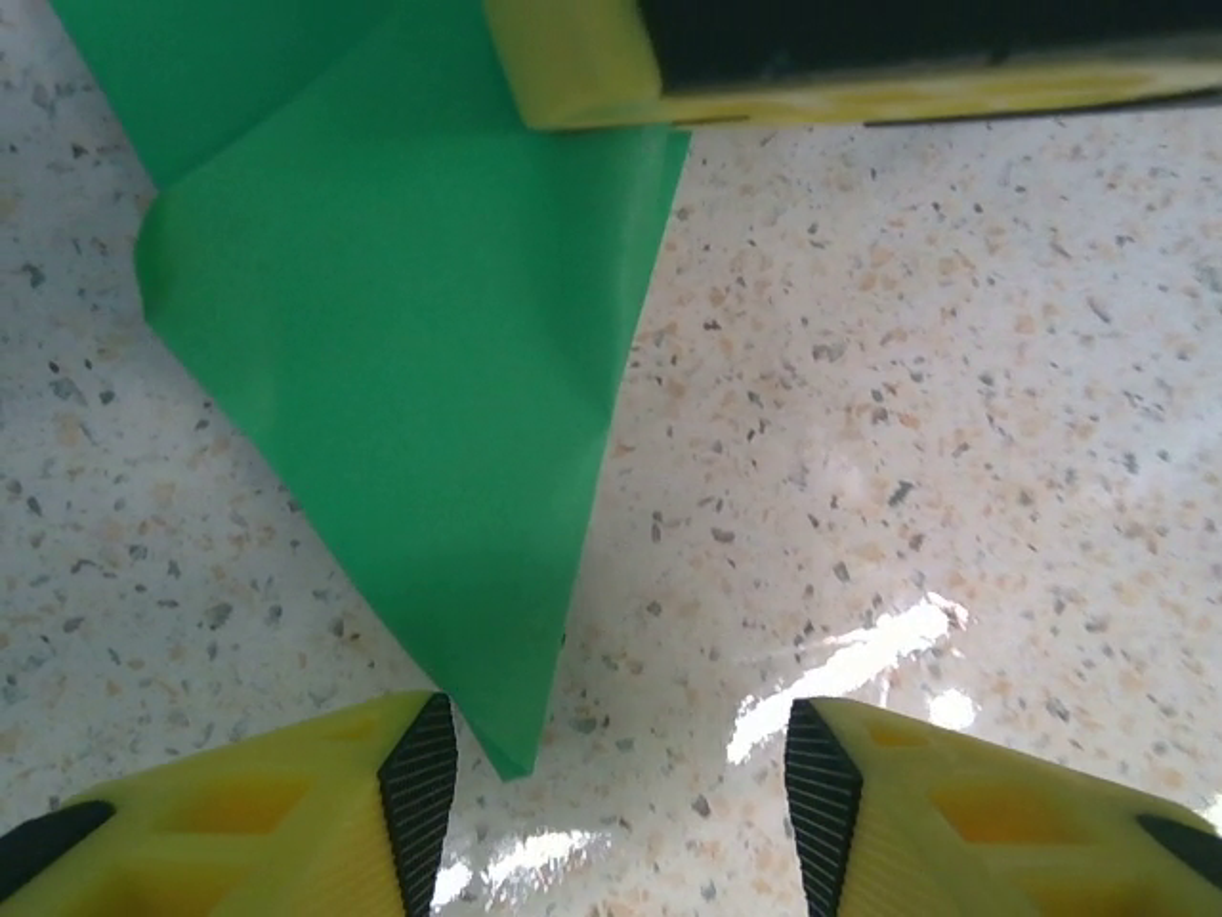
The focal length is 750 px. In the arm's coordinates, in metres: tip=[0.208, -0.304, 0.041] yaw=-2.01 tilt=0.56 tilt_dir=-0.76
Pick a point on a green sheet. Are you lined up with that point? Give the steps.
Green sheet: at (403, 383)
Spot straight below the gripper: (586, 674)
Error right in the picture ~ -0.029 m
Error up in the picture ~ 0.046 m
Picture right, in the arm's axes = (cos(yaw), sin(yaw)) = (cos(-2.01), sin(-2.01)) = (-0.425, -0.905)
Picture up, in the arm's axes = (-sin(yaw), cos(yaw)) = (0.905, -0.425)
Move = error right * picture right + error up * picture up = -0.029 * (-0.425, -0.905) + 0.046 * (0.905, -0.425) = (0.054, 0.007) m
New position = tip + move = (0.208, -0.304) + (0.054, 0.007) = (0.262, -0.297) m
Length of the move = sqrt(0.054**2 + 0.007**2) = 0.054 m
Lined up (within 0.02 m)? 0.054 >= 0.02, so no
